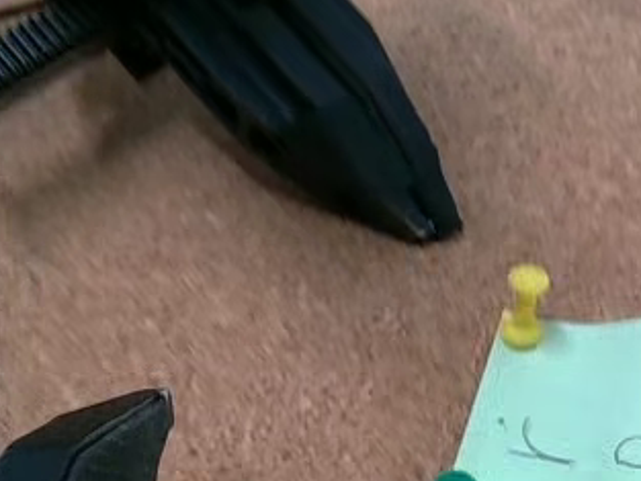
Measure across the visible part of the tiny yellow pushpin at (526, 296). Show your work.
Actual size ≈ 1.5 cm
Edge pixels: (518, 349), (531, 264)
Size in pixels = sqrt((531 - 518)^2 + (349 - 264)^2) = 86 px
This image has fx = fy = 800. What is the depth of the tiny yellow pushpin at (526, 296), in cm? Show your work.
Distance = focal length * actual size / size in pixels = 800 * 1.5 / 86 = 14.0 cm
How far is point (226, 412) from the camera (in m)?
0.139
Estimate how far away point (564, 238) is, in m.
0.157
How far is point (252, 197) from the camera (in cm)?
17.5
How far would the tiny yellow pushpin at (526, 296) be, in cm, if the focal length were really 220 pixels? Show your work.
Distance = focal length * actual size / size in pixels = 220 * 1.5 / 86 = 3.8 cm
